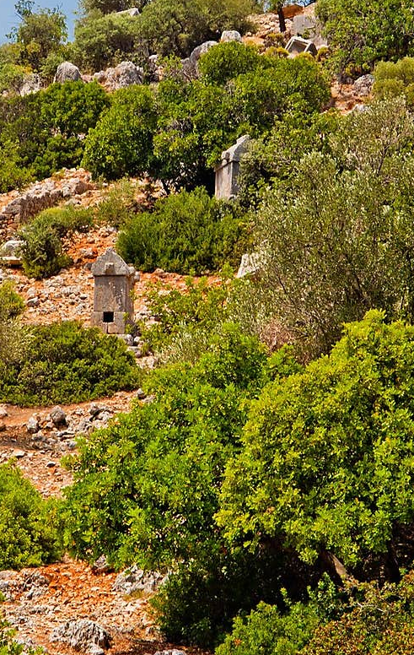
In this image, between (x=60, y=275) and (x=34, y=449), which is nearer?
(x=34, y=449)

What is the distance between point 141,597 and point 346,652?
14.8 ft

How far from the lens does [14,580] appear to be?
13.0 meters

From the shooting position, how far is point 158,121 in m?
38.2

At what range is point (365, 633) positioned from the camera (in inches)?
370

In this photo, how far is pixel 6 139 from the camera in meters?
42.8

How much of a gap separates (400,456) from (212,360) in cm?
306

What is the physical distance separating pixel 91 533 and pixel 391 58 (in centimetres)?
3710

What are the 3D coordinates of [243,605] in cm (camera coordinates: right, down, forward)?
(40, 307, 1138)

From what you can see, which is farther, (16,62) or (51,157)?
(16,62)

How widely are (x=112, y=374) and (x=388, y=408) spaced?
494 inches

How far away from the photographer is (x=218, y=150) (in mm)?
35729

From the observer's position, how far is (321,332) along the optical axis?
14.5m

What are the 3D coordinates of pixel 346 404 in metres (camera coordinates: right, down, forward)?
(1.46, 0.80, 10.55)

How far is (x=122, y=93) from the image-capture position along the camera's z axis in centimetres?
4183

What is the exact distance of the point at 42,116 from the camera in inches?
1739

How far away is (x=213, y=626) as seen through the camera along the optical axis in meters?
11.2

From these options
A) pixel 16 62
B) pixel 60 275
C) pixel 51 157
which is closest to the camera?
pixel 60 275

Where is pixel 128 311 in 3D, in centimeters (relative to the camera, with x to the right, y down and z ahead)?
(-206, -42, 2616)

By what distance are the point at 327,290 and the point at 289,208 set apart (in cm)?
188

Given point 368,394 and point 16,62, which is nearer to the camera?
point 368,394

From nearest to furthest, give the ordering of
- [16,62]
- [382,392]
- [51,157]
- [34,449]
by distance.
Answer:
[382,392]
[34,449]
[51,157]
[16,62]

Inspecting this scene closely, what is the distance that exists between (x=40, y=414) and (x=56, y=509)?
22.6 feet
